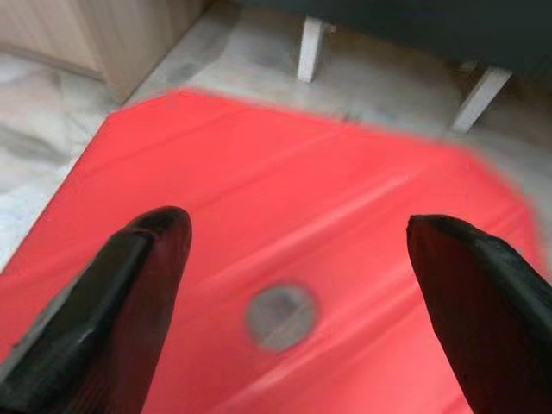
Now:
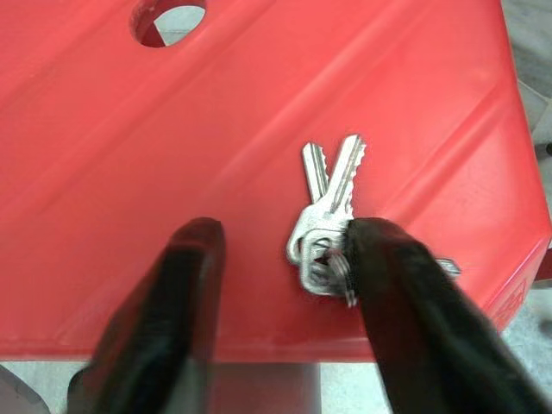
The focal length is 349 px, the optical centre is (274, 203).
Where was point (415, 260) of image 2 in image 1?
on the gripper
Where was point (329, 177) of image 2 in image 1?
out of view
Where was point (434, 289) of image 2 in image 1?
on the gripper
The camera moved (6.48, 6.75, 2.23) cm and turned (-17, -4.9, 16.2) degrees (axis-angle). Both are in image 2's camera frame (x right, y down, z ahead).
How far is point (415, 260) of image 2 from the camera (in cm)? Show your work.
In image 1: it moves with the camera, so can't triangulate
Depth by eye ≈ 6.9 cm
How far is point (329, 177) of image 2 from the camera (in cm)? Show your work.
In image 1: out of view, so can't triangulate
Depth by eye ≈ 10.9 cm
